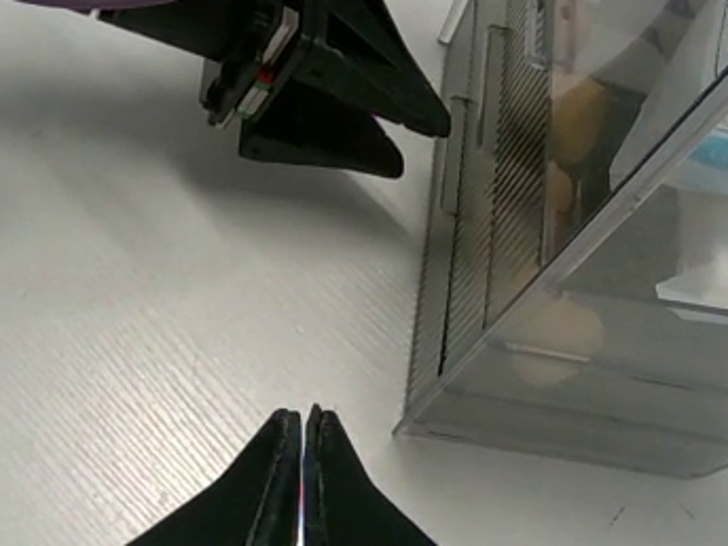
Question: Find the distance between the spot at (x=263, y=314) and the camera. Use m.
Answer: 0.406 m from the camera.

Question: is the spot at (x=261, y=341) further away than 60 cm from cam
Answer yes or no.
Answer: no

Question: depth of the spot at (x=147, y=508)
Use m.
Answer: 0.351 m from the camera.

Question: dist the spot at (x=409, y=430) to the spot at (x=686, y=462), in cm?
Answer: 13.4 cm

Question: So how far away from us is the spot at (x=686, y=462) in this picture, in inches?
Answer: Depth: 15.5 in.

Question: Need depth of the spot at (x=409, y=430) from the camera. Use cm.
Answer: It's about 38.8 cm away.

